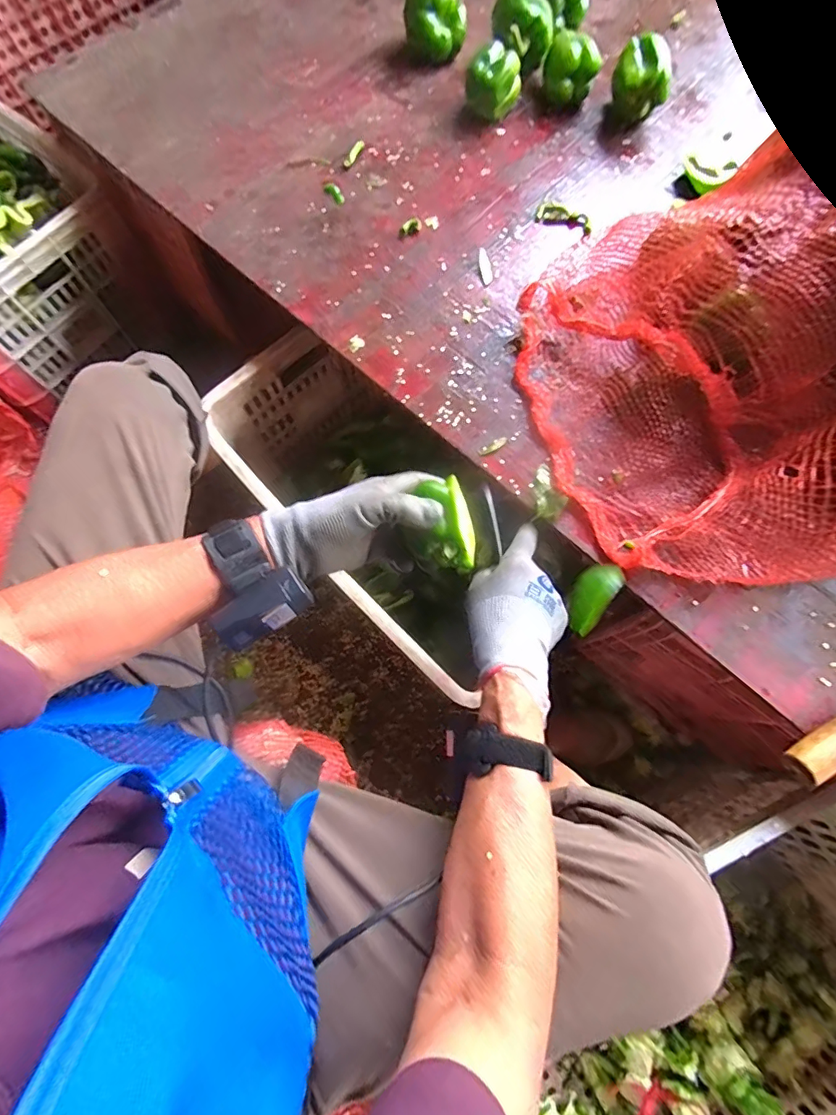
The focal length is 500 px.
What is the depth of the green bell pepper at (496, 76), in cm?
65.9
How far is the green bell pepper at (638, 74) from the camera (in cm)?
64.5
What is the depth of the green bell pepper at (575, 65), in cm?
66.2
